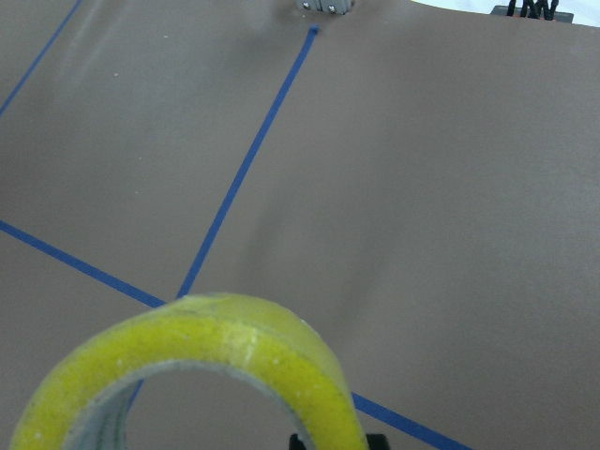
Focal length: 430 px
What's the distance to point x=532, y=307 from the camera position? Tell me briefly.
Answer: Depth: 13.0 in.
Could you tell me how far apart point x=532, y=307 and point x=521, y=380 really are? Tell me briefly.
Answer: Around 2.2 in.
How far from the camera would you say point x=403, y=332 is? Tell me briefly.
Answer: 13.7 in, roughly.
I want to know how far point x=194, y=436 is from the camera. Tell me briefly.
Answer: Estimated at 14.1 in.
